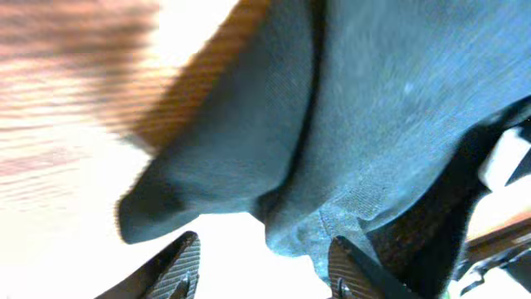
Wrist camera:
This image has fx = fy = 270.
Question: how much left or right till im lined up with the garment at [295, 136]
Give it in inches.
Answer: right 0.6 in

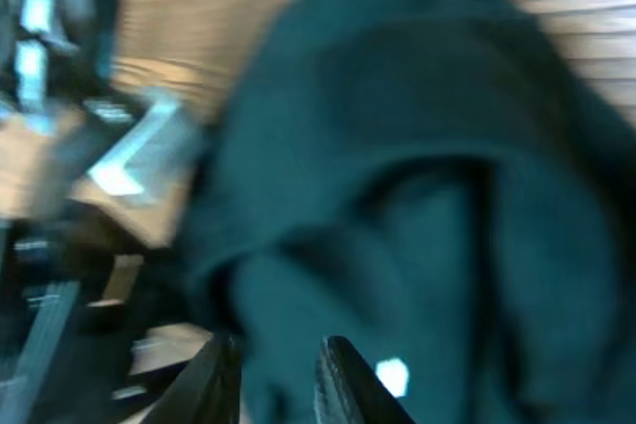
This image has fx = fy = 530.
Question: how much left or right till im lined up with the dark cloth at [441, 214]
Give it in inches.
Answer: right 1.9 in

